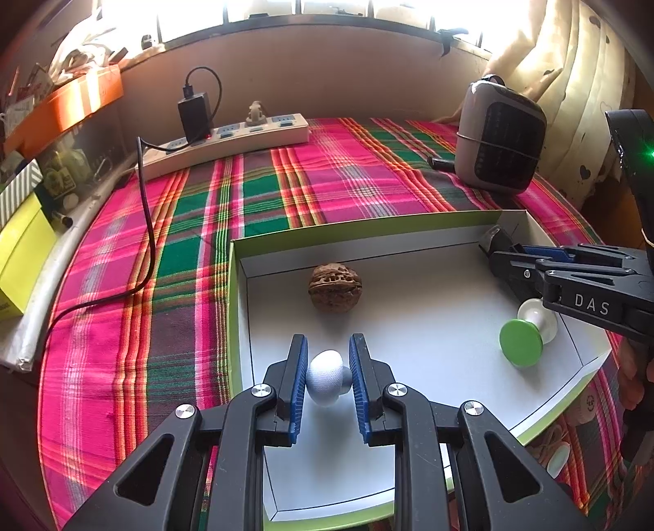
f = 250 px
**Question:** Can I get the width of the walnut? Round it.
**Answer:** 0.03 metres

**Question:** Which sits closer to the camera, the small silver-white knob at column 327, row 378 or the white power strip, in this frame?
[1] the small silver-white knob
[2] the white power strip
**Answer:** 1

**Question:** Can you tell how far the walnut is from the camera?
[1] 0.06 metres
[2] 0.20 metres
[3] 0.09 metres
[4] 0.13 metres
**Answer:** 4

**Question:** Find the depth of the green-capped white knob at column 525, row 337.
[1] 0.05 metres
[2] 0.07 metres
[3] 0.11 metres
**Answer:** 3

